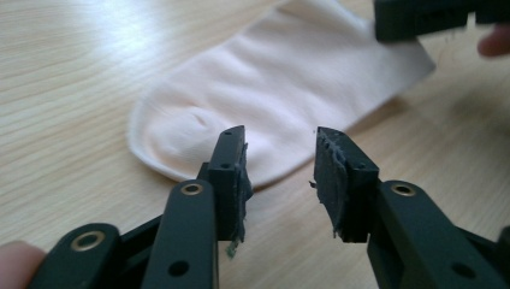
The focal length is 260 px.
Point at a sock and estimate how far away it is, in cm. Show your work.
Pixel: (303, 72)
Edge pixels: (155, 169), (373, 31)
Size in the image = √((373 - 155)² + (169 - 31)²) = 258 px
True size ≈ 14.3 cm
Distance = focal length · true size / size in the image = 260 · 14.3 / 258 = 14.4 cm
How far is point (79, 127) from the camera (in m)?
0.13
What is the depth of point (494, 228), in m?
0.14
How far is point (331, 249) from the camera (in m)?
0.12
